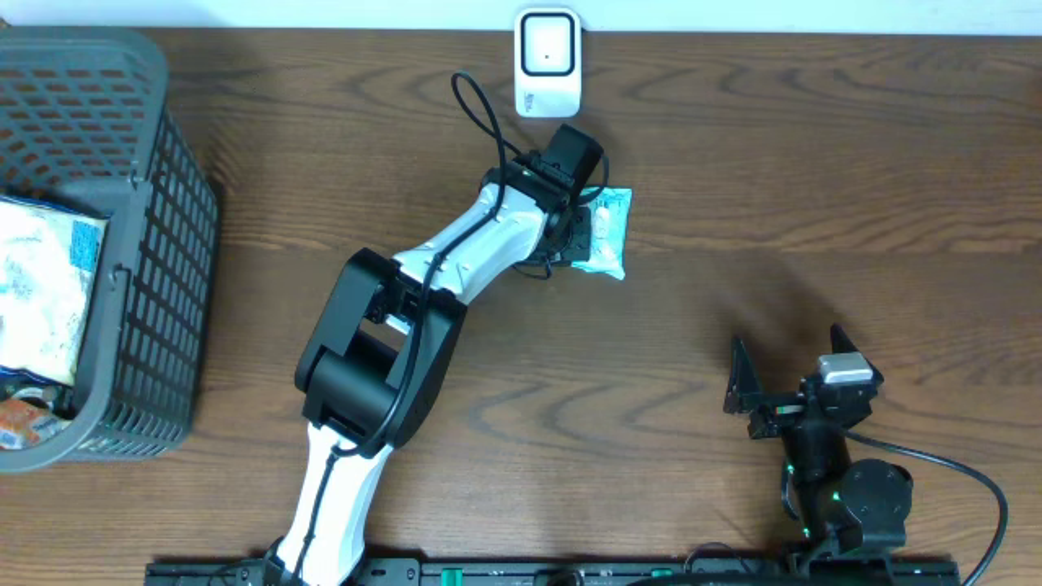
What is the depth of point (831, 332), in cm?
76.3
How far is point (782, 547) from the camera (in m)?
0.728
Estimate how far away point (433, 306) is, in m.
0.515
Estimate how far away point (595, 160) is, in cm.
77.6
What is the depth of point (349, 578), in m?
0.689
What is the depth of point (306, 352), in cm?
53.8
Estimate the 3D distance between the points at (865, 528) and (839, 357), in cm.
22.0
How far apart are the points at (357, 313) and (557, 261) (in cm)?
37.5
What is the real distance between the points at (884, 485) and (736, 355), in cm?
19.9
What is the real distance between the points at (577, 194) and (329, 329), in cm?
34.0
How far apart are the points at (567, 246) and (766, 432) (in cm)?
29.4
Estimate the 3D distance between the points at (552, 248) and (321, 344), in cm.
34.3
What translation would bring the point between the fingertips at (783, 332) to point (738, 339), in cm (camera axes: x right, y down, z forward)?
-5.0, 0.6, -1.2
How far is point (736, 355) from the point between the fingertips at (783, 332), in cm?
5.5
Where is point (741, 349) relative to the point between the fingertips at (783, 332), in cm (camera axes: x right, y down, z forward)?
-5.0, 1.5, -2.2
